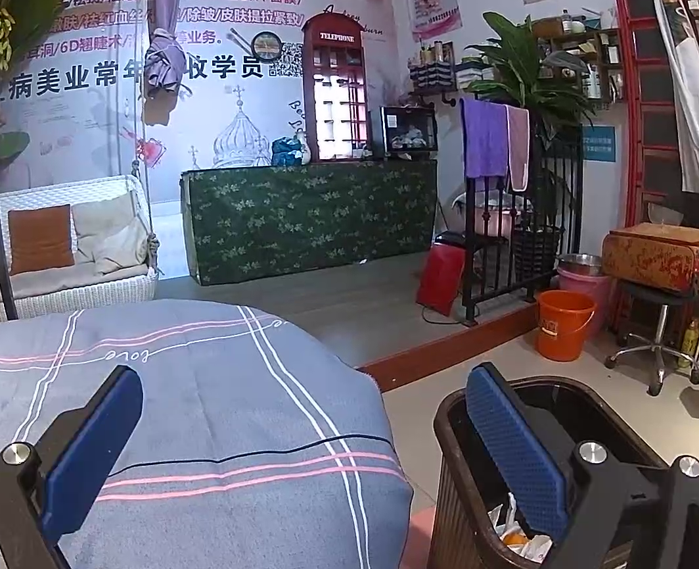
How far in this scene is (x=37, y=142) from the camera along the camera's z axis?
2.010 meters

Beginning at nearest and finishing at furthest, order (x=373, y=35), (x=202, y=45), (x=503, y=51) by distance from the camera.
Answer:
(x=503, y=51)
(x=202, y=45)
(x=373, y=35)

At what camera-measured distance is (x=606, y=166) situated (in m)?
1.928

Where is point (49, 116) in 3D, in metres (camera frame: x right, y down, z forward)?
(-2.010, -1.120, 2.010)

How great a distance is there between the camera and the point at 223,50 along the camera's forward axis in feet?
8.213

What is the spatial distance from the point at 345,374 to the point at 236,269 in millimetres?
2208

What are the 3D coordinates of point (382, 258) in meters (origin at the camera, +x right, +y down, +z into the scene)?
(0.243, -0.194, 3.014)

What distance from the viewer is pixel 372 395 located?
16.30 inches

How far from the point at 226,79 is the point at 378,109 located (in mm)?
1209

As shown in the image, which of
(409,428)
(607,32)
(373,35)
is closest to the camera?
(409,428)

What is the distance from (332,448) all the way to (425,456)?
0.982m

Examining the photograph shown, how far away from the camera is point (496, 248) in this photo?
1.824 metres

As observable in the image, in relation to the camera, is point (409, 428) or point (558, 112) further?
point (558, 112)

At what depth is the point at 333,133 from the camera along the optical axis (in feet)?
9.932

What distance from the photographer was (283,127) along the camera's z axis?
2.887 metres

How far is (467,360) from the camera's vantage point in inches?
69.28

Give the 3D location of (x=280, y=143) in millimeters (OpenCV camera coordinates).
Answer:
(-496, -1035, 2832)

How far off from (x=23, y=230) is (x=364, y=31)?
3006 mm

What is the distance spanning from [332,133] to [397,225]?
2.909ft

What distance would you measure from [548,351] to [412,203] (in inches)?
67.29

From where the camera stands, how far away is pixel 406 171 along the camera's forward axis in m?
2.988

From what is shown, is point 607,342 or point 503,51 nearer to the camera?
point 607,342

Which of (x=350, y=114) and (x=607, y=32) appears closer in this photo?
(x=607, y=32)
